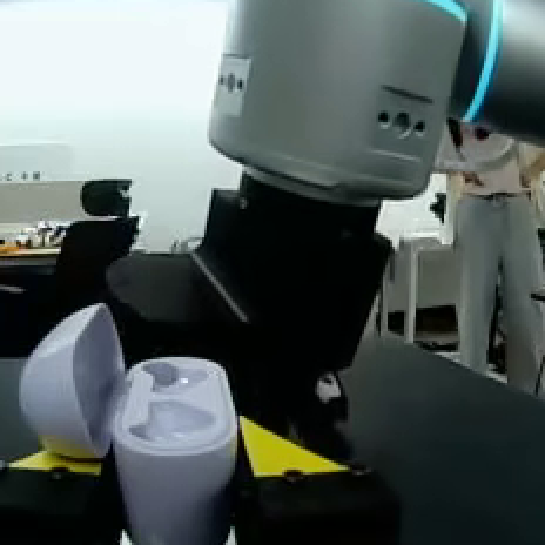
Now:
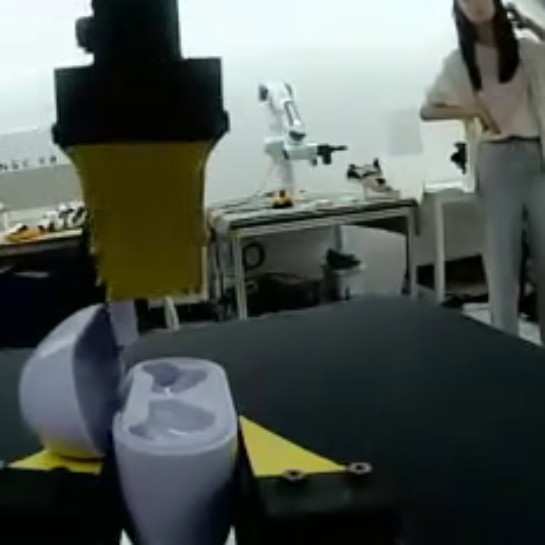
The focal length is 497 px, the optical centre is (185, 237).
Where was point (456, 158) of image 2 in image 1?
[436, 208]
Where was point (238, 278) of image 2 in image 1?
hidden
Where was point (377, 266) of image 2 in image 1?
hidden
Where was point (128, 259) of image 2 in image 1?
moved
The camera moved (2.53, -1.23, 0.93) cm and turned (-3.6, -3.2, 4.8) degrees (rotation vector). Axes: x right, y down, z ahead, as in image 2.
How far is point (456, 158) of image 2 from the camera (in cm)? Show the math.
In image 1: (436, 208)
Lens distortion: too large to triangulate
Depth by eye: about 282.5 cm
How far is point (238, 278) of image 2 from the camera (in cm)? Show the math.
In image 1: hidden, so can't triangulate
Depth by eye: about 232.0 cm
